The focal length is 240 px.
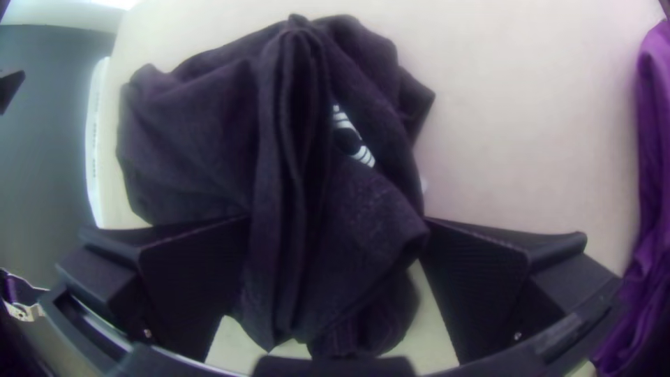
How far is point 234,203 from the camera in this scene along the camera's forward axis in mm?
107

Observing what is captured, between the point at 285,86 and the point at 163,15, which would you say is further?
the point at 163,15

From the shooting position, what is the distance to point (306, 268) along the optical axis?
0.089 meters

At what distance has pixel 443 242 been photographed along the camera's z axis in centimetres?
7.5

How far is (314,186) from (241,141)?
0.044 m

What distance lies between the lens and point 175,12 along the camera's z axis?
202 mm

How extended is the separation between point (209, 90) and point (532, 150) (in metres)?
0.160

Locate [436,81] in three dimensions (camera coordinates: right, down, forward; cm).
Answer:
(4.9, -3.8, 10.4)

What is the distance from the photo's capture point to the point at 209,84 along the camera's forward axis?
0.102m

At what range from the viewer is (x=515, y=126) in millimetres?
90

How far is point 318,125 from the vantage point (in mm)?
88

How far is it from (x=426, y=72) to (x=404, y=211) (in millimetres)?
69

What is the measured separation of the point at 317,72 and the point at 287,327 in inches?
4.36

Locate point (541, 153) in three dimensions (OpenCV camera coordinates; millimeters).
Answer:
(100, -3, 84)

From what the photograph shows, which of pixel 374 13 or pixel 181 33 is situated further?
pixel 181 33

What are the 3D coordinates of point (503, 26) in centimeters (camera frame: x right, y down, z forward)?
(8.6, -6.8, 8.5)

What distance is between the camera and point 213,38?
0.167 meters

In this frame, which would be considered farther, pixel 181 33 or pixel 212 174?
pixel 181 33

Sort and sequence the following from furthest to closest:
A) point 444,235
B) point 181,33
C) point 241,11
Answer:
point 181,33, point 241,11, point 444,235

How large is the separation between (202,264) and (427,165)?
103 mm

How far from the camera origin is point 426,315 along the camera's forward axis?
0.112 meters

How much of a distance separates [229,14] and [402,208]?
0.636 feet

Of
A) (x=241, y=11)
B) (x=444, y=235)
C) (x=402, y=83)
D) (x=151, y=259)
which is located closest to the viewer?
(x=151, y=259)
